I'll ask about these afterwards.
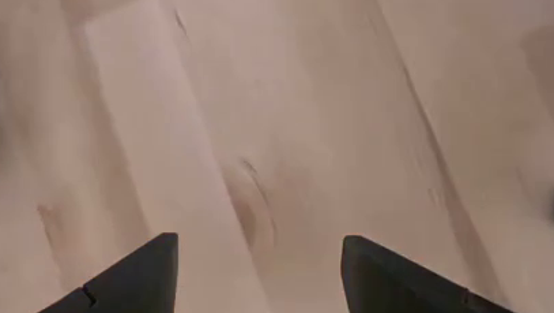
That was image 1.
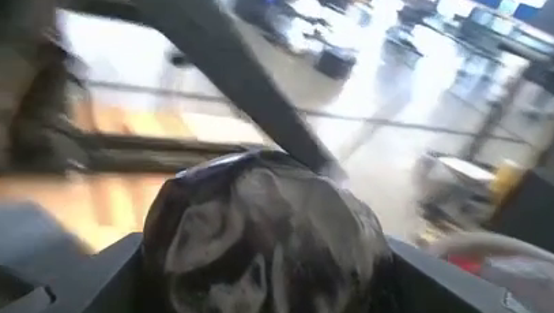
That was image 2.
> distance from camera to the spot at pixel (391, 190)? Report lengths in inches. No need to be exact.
113 inches
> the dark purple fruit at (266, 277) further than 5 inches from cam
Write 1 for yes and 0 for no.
0
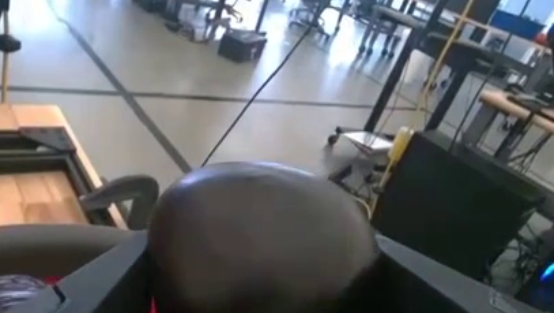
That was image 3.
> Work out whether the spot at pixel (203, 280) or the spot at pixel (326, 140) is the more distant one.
The spot at pixel (326, 140)
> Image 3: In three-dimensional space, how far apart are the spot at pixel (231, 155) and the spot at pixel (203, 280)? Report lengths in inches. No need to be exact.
103 inches
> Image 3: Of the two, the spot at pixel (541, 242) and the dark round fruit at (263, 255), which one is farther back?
The spot at pixel (541, 242)
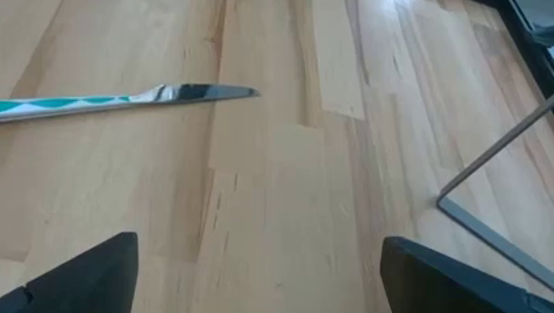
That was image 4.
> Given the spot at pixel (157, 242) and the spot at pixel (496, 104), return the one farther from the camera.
The spot at pixel (496, 104)
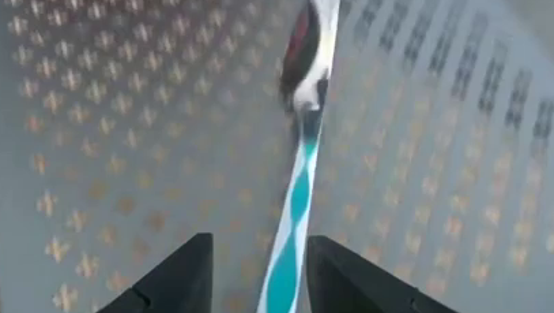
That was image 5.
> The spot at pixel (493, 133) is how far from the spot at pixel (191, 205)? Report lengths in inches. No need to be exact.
5 inches
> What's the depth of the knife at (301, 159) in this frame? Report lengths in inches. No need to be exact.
6 inches
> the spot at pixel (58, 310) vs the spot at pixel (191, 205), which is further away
The spot at pixel (191, 205)
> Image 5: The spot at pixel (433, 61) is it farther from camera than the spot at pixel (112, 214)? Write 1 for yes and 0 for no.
1
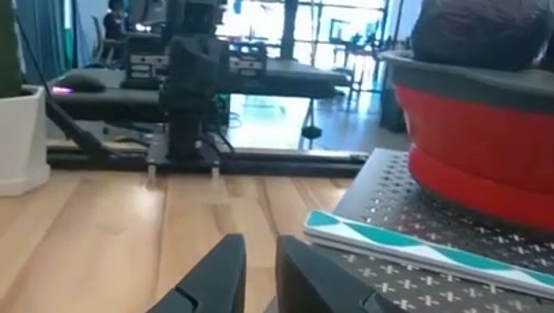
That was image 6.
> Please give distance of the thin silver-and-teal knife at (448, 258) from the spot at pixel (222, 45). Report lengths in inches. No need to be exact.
17 inches
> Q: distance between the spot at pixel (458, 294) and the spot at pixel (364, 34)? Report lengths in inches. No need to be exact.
229 inches
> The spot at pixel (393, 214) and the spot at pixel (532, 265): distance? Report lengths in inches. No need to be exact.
3 inches
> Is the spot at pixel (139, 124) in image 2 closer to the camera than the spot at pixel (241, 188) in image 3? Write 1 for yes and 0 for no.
0
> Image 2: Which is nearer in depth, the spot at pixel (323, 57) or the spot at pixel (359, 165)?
The spot at pixel (359, 165)
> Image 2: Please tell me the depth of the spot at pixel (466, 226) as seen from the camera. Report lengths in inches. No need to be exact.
106 inches
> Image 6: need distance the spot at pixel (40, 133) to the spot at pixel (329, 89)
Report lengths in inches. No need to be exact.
30 inches
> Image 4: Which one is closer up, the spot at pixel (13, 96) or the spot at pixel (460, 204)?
The spot at pixel (13, 96)
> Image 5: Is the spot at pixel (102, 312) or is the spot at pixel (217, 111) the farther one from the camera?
The spot at pixel (217, 111)
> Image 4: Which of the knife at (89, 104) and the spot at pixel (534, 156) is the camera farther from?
The spot at pixel (534, 156)
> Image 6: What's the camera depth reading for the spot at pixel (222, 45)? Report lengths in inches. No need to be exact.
22 inches
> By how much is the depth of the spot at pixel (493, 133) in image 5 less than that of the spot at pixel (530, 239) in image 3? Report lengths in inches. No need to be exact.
83 inches
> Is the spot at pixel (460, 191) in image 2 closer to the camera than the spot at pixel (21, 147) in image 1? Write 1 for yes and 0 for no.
0
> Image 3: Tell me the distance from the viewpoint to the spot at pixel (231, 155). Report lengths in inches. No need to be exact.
106 inches
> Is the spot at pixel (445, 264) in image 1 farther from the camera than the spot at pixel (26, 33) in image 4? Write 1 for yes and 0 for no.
0
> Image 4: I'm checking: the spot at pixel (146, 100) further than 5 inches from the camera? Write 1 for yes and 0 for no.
1
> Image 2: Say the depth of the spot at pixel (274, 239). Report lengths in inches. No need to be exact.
3 inches
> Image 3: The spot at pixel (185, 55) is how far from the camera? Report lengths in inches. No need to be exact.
161 inches
